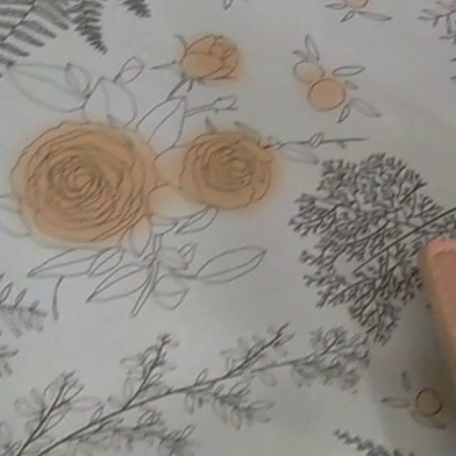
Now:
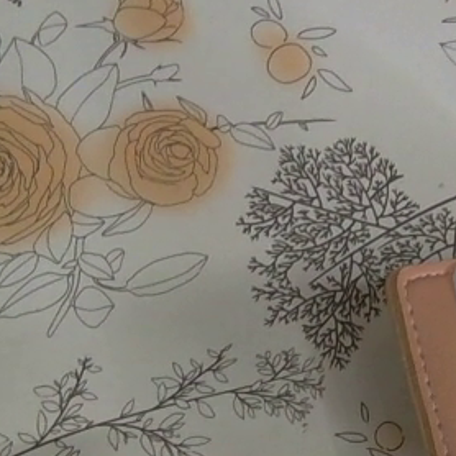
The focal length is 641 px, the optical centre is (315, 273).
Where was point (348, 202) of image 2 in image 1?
[382, 205]
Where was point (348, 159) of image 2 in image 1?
[380, 171]
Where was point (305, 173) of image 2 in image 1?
[344, 181]
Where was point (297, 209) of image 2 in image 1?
[339, 211]
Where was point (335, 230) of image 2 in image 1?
[372, 228]
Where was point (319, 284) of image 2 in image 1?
[360, 273]
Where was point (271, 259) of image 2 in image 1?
[319, 252]
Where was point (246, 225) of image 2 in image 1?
[297, 224]
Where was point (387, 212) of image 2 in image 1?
[416, 213]
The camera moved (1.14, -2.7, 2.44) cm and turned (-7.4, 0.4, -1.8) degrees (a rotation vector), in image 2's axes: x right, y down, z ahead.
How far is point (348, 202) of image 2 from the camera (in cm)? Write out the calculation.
Same point in image 1: (382, 205)
Lens distortion: small
Without the rotation = (382, 205) rotated by (7.4, -0.4, 1.8) degrees = (382, 122)
Disparity in y = 122 - 202 = -80 px
Pixels from centre = 122 - 273 = -151 px
Depth = (focal length * move down - pixels from centre * move ahead) / disparity = (641 * (-2.7) - (-151) * 2.44) / (-80) = (-1730.7 - (-368.44)) / (-80) = -1362.26 / (-80) = 17.0 cm
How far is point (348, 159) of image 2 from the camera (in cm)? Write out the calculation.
Same point in image 1: (380, 171)
Lens distortion: small
Without the rotation = (380, 171) rotated by (7.4, -0.4, 1.8) degrees = (382, 86)
Disparity in y = 86 - 159 = -73 px
Pixels from centre = 86 - 273 = -187 px
Depth = (focal length * move down - pixels from centre * move ahead) / disparity = (641 * (-2.7) - (-187) * 2.44) / (-73) = (-1730.7 - (-456.28)) / (-73) = -1274.42 / (-73) = 17.5 cm
